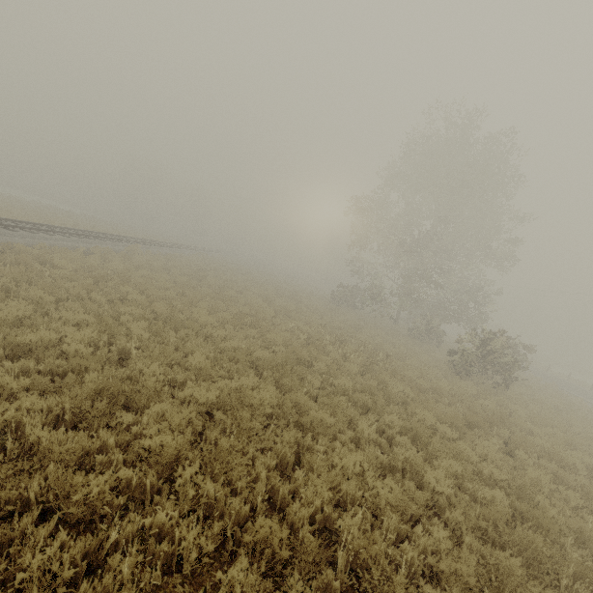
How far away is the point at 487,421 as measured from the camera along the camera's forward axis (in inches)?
415

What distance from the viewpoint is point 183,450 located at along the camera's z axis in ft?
14.6

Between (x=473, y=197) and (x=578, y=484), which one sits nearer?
(x=578, y=484)

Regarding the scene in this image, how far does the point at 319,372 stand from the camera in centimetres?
1025

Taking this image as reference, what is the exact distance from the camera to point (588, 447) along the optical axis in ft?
37.5

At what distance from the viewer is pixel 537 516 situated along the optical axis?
18.4 feet

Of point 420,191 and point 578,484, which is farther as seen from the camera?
point 420,191

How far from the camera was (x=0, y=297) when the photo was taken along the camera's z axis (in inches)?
295

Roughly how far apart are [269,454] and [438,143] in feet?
110

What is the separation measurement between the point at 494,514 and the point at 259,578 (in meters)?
4.31

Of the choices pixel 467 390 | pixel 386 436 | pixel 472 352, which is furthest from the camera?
pixel 472 352

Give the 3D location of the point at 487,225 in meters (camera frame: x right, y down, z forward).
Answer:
(17.14, -6.35, 28.09)

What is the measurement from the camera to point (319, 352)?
11318mm

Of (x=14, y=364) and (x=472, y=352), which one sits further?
(x=472, y=352)

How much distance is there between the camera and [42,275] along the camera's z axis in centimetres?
998

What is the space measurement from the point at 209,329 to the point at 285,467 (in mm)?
6033

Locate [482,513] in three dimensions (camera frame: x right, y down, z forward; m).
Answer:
(3.13, 3.66, 5.25)

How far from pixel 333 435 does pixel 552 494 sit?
224 inches

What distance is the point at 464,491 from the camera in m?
6.42

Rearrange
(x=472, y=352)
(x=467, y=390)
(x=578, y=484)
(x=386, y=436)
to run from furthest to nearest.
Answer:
(x=472, y=352) → (x=467, y=390) → (x=578, y=484) → (x=386, y=436)

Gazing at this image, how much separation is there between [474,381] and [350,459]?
561 inches
